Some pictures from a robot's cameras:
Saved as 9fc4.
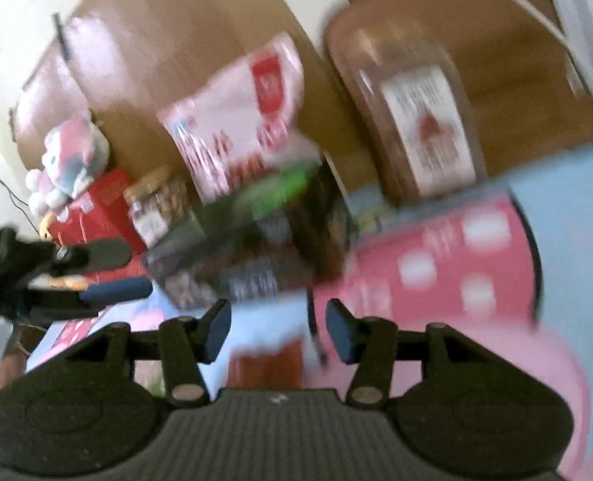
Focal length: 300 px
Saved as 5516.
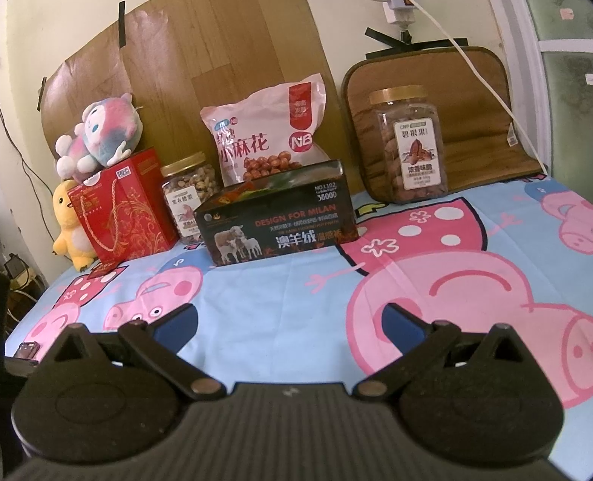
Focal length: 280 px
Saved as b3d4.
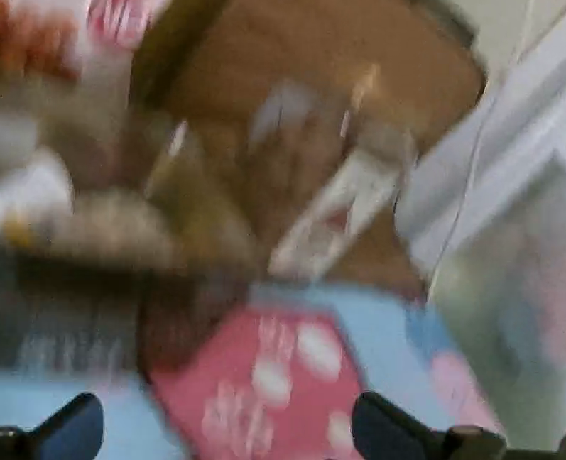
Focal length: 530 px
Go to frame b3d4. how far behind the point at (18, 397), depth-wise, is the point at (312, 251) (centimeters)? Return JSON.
{"estimate_cm": 17.9}
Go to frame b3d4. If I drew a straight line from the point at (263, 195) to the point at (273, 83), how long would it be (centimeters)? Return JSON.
{"estimate_cm": 13.5}
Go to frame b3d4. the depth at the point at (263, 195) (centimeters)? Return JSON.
{"estimate_cm": 34.8}
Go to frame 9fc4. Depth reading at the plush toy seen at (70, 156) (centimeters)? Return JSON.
{"estimate_cm": 38.6}
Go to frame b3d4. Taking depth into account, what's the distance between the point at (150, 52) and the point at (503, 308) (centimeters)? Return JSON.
{"estimate_cm": 48.1}
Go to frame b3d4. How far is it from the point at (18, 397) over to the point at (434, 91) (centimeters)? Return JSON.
{"estimate_cm": 49.7}
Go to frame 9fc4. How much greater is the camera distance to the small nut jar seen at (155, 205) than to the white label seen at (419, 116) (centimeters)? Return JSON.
{"estimate_cm": 17.4}
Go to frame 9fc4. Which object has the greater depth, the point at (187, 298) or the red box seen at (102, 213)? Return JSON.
{"estimate": "red box seen at (102, 213)"}
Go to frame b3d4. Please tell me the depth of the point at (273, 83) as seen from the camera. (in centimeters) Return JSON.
{"estimate_cm": 43.7}
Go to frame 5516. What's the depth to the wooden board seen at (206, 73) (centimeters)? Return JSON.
{"estimate_cm": 45.2}
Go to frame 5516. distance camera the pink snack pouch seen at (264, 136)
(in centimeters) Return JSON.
{"estimate_cm": 45.0}
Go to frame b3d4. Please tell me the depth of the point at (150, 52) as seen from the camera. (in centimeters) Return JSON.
{"estimate_cm": 37.6}
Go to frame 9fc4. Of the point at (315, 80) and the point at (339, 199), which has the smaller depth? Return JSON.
{"estimate": "point at (339, 199)"}
